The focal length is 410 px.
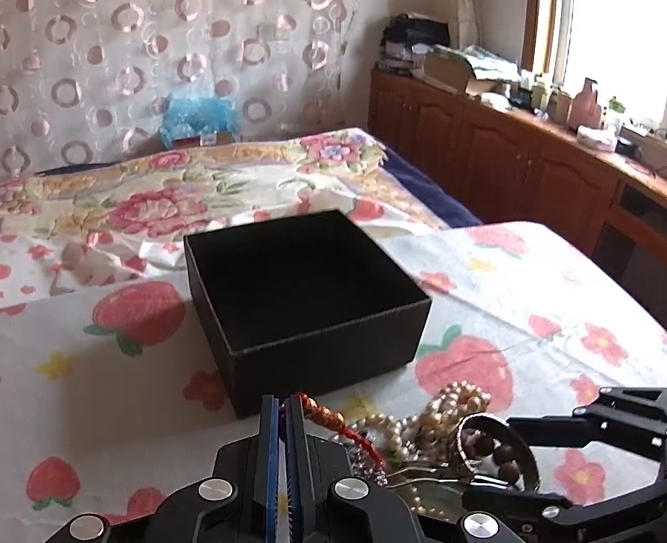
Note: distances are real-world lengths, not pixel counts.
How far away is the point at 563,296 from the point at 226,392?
329 millimetres

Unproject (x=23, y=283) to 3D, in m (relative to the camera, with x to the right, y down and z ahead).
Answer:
(-0.631, 0.012, 0.673)

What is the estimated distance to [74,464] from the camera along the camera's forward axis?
0.18 meters

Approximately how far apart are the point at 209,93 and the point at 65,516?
6.730 ft

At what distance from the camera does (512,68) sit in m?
1.61

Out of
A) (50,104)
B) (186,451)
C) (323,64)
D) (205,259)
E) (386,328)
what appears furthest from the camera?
(323,64)

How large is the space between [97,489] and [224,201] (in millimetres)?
960

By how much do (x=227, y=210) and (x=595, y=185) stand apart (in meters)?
1.17

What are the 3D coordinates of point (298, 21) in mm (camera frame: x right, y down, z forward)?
(-137, -1260, 1807)

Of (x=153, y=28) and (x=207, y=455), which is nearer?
(x=207, y=455)

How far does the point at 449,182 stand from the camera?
1.83 metres

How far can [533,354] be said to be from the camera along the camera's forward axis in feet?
0.97

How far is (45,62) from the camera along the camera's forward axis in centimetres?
136.3

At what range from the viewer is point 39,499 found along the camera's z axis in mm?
156

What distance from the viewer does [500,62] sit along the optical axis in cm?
160.9

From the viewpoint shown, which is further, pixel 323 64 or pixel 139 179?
pixel 323 64

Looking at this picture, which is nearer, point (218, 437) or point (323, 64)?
point (218, 437)

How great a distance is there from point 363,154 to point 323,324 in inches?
46.19

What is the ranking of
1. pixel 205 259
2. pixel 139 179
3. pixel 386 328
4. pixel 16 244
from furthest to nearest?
1. pixel 139 179
2. pixel 16 244
3. pixel 205 259
4. pixel 386 328

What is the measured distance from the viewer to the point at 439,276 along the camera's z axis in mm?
369

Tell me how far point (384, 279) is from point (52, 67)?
1948mm

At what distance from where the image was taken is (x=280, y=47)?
1.86 meters

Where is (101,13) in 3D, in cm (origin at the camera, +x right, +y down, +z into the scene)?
(-98.7, -120.1, 138.2)
